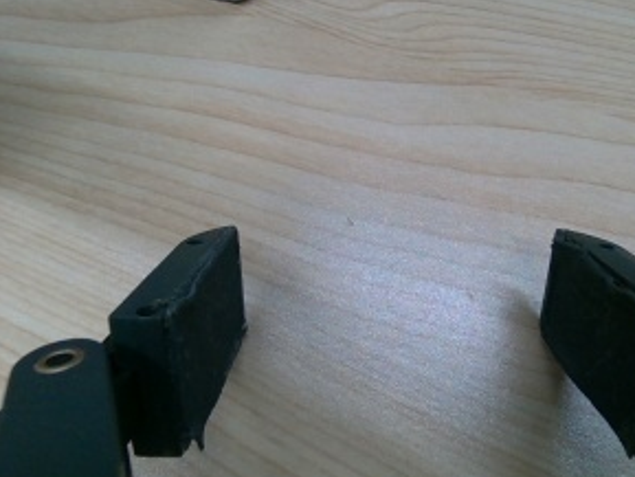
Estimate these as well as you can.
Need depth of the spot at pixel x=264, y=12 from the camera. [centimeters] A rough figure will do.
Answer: approximately 16 cm
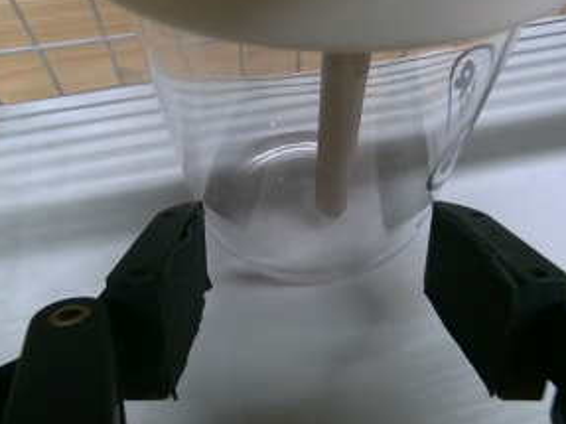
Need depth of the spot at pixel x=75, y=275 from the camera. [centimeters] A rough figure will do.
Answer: approximately 13 cm
